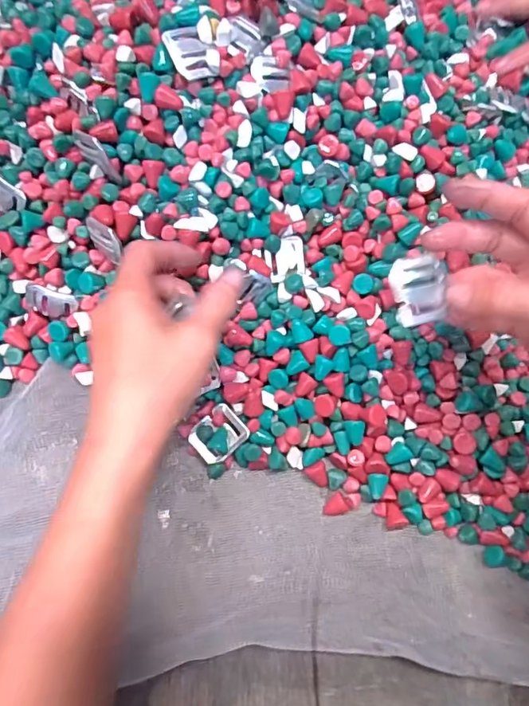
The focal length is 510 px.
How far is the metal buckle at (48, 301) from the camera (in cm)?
34.1
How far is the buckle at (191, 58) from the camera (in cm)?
32.3
